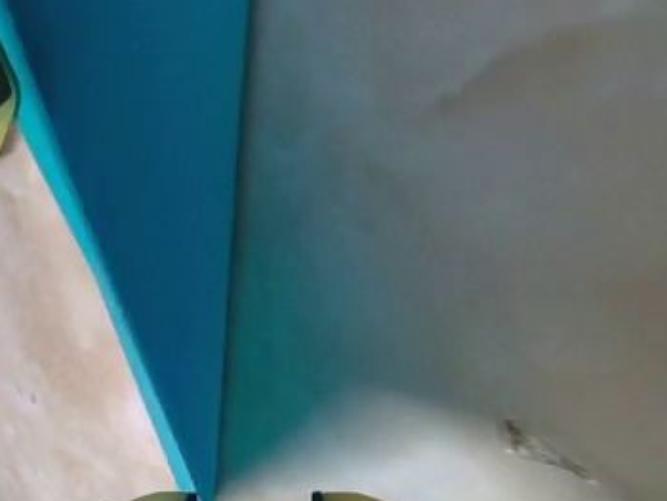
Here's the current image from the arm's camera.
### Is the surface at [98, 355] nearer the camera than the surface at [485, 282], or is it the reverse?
The surface at [485, 282].

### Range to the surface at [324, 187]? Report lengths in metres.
Around 0.108 m.

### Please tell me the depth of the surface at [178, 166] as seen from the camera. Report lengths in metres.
Around 0.112 m.

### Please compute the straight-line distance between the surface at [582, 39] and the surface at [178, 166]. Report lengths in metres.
Around 0.060 m.

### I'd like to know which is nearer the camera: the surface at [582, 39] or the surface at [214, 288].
The surface at [582, 39].

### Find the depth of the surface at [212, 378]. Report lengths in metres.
Around 0.138 m.

